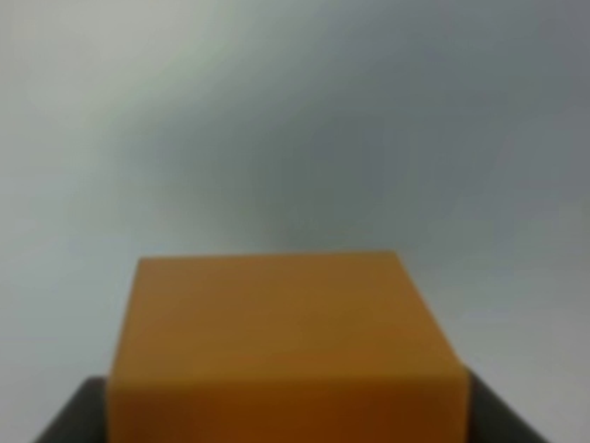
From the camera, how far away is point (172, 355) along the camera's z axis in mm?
103

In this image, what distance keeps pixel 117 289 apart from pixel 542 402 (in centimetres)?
10.3

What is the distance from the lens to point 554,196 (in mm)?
191

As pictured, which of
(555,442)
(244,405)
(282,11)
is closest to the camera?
(244,405)

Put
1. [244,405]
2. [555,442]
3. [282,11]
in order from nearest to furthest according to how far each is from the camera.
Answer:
[244,405]
[282,11]
[555,442]

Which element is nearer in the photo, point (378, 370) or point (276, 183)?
point (378, 370)

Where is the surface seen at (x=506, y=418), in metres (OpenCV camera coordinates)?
(0.024, 0.023, 0.103)

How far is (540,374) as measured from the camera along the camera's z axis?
204 millimetres

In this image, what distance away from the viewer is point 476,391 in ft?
0.354

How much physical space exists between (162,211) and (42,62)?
0.139 ft

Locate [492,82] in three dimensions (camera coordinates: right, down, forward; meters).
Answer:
(0.042, -0.030, 0.185)

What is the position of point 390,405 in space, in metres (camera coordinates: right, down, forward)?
(0.011, 0.021, 0.101)

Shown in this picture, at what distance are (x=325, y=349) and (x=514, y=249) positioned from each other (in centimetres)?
10.0

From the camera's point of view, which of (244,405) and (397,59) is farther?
(397,59)

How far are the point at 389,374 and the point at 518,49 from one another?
0.104 meters

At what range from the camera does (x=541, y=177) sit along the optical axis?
0.190 metres

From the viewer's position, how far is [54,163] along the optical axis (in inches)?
7.56

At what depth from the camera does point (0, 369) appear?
20.7cm

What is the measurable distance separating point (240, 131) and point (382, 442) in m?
0.101

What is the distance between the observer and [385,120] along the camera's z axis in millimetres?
188

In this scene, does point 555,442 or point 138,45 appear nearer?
point 138,45

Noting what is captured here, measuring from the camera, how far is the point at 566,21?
7.11 inches

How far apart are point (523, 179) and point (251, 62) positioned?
0.064 metres
